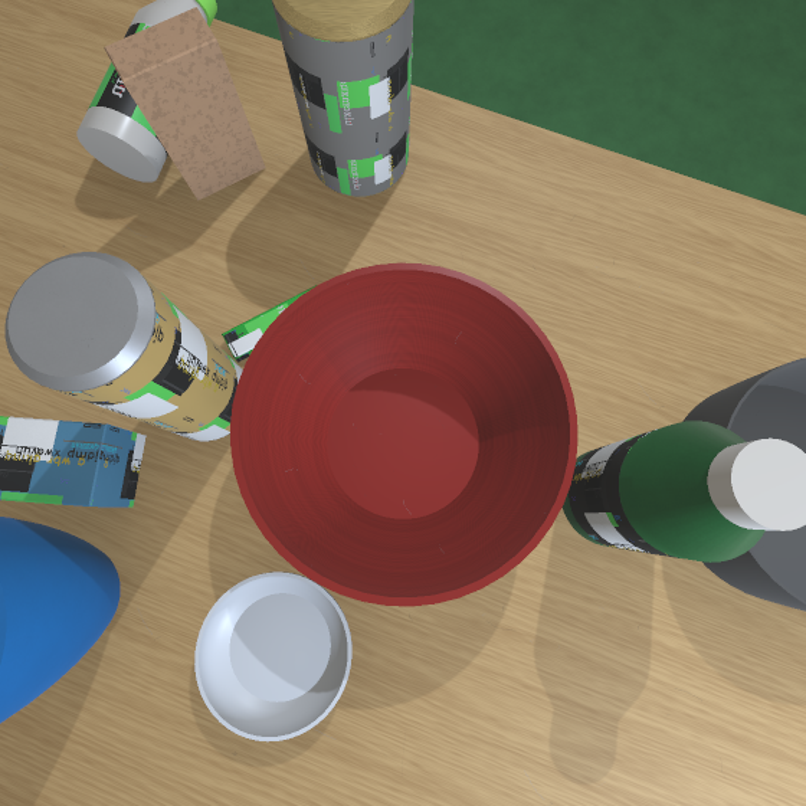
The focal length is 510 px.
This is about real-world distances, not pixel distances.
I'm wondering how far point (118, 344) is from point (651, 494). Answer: 20.6 centimeters
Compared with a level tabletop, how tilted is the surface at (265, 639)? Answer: 0 degrees
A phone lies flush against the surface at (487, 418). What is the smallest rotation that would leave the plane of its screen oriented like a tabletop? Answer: 56 degrees
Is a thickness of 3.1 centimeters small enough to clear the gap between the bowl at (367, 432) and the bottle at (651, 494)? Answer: no
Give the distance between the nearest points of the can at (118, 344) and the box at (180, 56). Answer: 10.9 centimeters
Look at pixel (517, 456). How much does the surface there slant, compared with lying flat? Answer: 60 degrees
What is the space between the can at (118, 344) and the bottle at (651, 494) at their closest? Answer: 19.0 centimeters
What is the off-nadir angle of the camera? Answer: 12 degrees
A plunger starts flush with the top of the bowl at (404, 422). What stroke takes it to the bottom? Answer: 6.4 centimeters
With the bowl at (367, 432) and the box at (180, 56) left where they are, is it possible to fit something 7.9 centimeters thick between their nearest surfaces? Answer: yes
